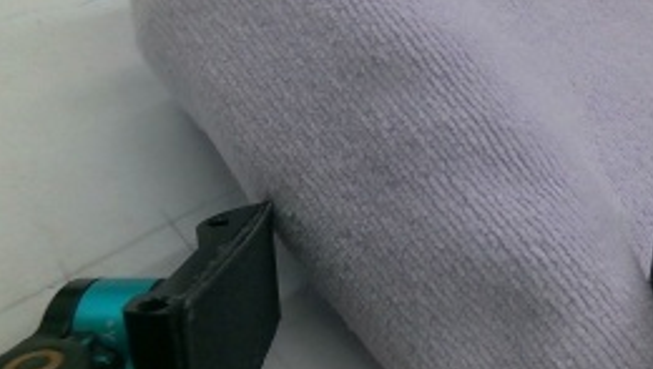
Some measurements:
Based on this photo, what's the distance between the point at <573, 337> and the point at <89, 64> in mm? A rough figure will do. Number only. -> 113
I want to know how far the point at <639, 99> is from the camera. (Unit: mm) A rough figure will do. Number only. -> 138
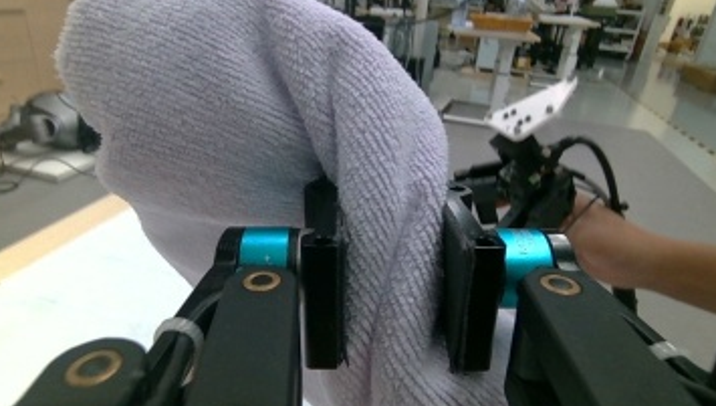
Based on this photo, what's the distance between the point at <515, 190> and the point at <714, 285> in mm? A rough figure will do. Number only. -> 172
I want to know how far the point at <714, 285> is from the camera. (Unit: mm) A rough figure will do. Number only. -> 358
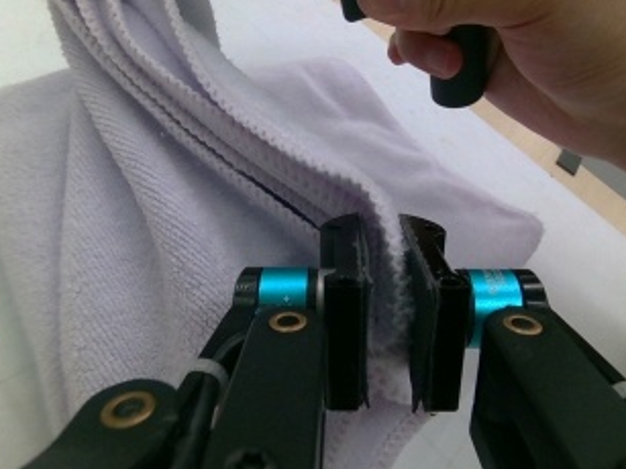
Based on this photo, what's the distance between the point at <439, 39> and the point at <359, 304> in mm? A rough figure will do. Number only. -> 135
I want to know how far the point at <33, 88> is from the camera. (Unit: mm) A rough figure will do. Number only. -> 193
